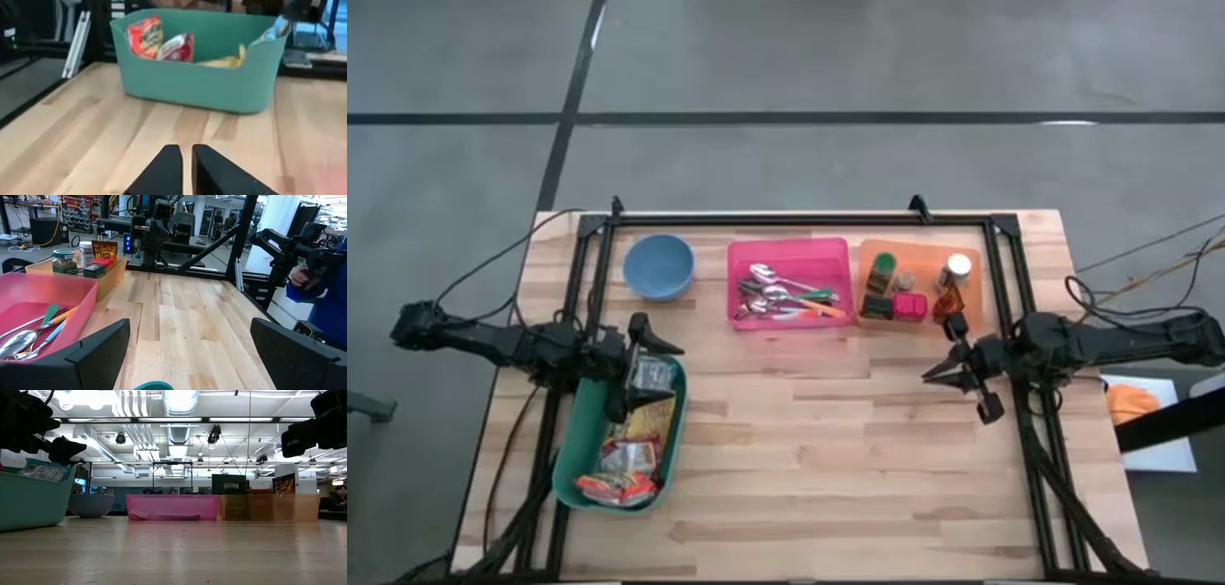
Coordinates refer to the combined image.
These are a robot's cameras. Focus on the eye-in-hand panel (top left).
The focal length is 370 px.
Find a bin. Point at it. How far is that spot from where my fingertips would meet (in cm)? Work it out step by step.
Where the fingertips would meet: pixel (193, 164), depth: about 10.9 cm
Bin: pixel (200, 70), depth: about 54.5 cm
Forward = object depth - fingertip depth = 54.5 - 10.9 = 43.6 cm
Right of the fingertips: about 5.3 cm
Down from the fingertips: about -6.4 cm
Distance = sqrt(forward^2 + right^2 + down^2) = sqrt(43.6^2 + 5.3^2 + (-6.4)^2) = 44.4 cm
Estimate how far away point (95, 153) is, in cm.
45.3
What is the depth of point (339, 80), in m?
0.697
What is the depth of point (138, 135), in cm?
49.6
